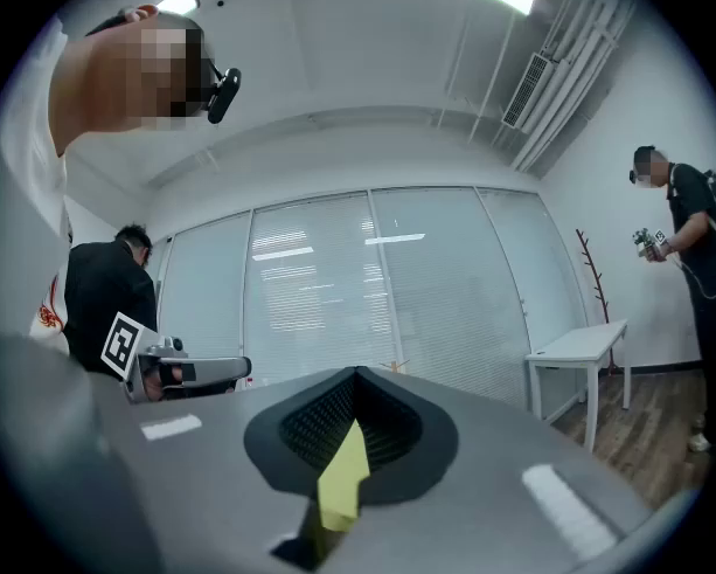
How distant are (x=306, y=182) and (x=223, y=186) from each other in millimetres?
1077

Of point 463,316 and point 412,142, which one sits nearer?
point 463,316

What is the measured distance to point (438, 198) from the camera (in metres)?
1.397

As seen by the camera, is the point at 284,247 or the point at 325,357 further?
the point at 284,247

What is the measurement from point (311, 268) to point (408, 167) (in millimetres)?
1335

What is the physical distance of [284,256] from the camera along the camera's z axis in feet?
4.284

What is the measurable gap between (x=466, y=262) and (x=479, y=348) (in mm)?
649

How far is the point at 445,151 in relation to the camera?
60.77 inches

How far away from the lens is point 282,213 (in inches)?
56.06

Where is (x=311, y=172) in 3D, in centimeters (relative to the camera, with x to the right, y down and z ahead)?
(-46.4, -112.0, 151.5)

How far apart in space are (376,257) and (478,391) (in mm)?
1202

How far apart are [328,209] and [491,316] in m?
1.540

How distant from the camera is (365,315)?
1.183 metres

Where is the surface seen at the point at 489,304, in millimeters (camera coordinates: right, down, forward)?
(980, 136, 1124)

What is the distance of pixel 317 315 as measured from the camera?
1.183 meters

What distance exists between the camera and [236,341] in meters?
1.129

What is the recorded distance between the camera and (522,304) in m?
1.088

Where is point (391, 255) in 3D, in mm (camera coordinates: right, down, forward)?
(251, -234, 1278)

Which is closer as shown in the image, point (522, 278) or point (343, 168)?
point (522, 278)

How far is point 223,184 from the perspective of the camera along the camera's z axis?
1582mm

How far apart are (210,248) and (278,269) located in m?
0.805
